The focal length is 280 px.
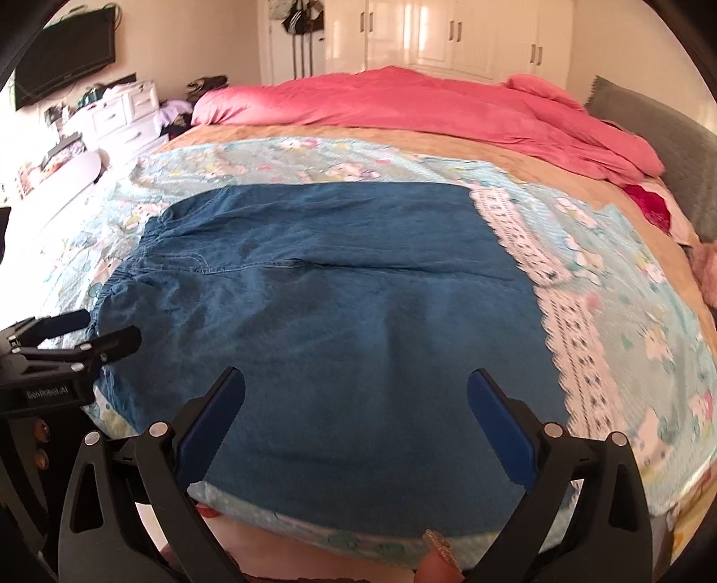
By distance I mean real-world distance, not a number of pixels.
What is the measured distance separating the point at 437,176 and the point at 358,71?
2.483 meters

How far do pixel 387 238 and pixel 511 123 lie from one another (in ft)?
2.334

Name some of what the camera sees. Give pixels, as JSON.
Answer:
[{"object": "dark screen", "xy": [63, 58]}, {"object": "tan blanket", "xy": [313, 132]}]

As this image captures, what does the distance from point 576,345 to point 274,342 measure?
0.262m

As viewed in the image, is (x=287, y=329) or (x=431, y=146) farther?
(x=431, y=146)

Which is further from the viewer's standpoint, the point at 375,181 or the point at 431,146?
the point at 431,146

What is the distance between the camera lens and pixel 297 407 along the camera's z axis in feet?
0.532

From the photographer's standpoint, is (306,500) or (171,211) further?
(171,211)

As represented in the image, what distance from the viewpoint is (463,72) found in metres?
1.753

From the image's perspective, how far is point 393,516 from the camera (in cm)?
12.1

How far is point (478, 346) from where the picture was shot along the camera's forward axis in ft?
0.625

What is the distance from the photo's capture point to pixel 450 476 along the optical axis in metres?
0.132

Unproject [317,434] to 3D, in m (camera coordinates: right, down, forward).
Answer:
(-0.023, 0.085, 0.151)

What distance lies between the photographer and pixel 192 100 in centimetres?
154.4

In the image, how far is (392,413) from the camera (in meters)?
0.160

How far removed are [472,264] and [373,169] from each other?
0.263m

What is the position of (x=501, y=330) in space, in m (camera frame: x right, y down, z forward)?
(0.117, 0.028, 0.199)

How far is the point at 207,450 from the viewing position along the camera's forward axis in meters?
0.069
